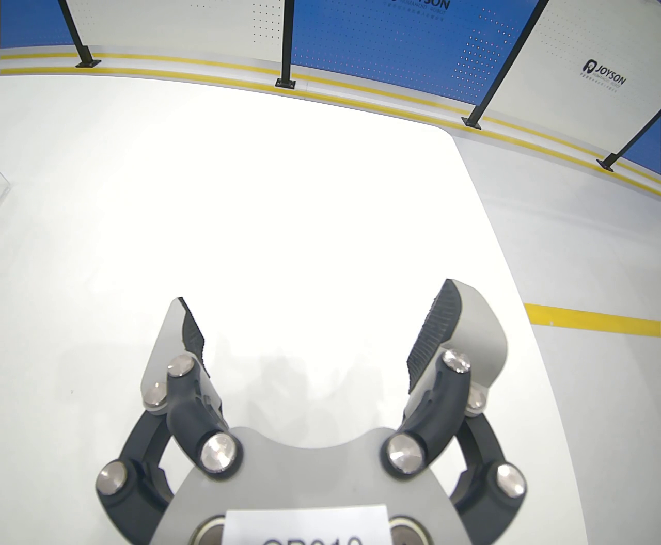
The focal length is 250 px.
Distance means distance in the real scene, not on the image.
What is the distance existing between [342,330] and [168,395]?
150 mm

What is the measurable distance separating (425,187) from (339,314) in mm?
228

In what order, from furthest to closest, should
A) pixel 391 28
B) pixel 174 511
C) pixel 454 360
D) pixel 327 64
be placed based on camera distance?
pixel 327 64, pixel 391 28, pixel 454 360, pixel 174 511

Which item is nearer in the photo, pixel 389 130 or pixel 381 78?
pixel 389 130

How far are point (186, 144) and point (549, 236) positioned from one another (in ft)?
6.310

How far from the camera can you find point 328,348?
198 mm

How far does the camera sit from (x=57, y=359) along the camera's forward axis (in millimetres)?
163

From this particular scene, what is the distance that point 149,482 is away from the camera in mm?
61

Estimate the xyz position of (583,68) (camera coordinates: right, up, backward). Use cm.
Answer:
(184.5, 140.0, -157.9)

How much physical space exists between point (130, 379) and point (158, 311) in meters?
0.049

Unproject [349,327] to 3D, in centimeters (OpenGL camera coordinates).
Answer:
(2.1, -5.1, -21.1)

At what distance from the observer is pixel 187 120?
339mm

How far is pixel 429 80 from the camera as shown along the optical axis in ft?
5.370

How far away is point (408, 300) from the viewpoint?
0.234m

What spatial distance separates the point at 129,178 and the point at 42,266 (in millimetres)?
118

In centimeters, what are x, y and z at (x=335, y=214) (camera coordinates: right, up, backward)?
(1.3, 5.6, -28.2)

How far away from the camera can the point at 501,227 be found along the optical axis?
1.441m

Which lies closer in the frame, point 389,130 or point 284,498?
point 284,498

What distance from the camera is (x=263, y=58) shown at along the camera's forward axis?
1.573m

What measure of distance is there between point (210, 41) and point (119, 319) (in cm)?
201.6

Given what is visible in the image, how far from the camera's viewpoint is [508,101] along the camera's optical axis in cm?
184.9

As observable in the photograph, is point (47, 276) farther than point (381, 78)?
No

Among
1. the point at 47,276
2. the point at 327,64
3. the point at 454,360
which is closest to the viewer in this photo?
the point at 454,360
